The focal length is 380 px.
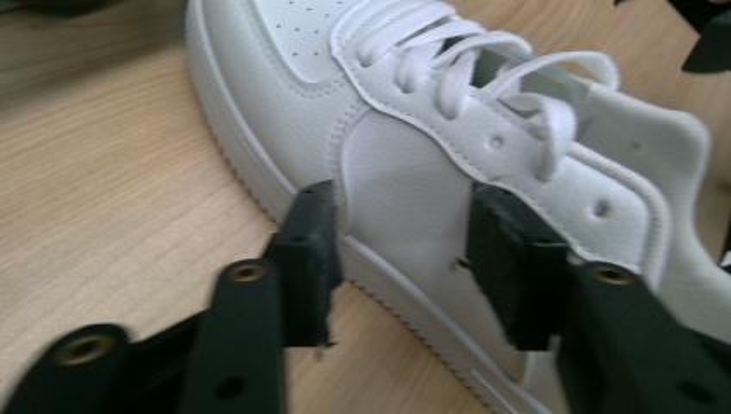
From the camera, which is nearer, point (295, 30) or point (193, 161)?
point (295, 30)

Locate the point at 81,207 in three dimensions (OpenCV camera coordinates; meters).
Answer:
(-0.104, 0.000, 0.136)

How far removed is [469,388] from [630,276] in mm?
121

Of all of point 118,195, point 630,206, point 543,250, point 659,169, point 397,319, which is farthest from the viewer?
point 397,319

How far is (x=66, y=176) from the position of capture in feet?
0.45

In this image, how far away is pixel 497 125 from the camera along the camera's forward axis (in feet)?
0.35

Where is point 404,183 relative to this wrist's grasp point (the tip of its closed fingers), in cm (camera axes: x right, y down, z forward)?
(0.3, -0.9, 0.9)

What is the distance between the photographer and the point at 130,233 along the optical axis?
13.9 centimetres

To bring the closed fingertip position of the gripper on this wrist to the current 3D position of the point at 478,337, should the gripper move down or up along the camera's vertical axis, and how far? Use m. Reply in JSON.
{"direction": "down", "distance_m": 0.043}

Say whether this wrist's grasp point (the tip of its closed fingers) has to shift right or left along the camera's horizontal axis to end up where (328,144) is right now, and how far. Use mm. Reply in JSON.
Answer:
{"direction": "left", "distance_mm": 22}

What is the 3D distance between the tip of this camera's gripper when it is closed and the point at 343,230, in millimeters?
29

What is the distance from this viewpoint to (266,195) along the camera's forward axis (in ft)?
0.49

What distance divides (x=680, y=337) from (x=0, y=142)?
0.20 meters

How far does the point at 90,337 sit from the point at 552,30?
0.35m

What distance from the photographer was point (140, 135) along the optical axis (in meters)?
0.15

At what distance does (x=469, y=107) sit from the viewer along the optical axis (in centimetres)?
11.0

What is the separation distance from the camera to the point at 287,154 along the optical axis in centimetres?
13.3

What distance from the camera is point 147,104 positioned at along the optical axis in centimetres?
15.8

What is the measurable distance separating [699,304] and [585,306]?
0.355 feet

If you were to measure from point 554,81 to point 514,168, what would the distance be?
0.04 meters

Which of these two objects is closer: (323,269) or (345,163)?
(323,269)

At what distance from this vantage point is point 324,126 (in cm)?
12.5

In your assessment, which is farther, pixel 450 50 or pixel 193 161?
pixel 193 161

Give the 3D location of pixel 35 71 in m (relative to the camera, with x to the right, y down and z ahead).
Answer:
(-0.130, -0.053, 0.146)

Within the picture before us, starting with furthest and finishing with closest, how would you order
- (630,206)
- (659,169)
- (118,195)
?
1. (118,195)
2. (659,169)
3. (630,206)

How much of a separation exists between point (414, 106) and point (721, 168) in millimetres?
366

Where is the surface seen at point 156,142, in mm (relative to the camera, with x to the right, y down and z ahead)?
(-87, -27, 154)
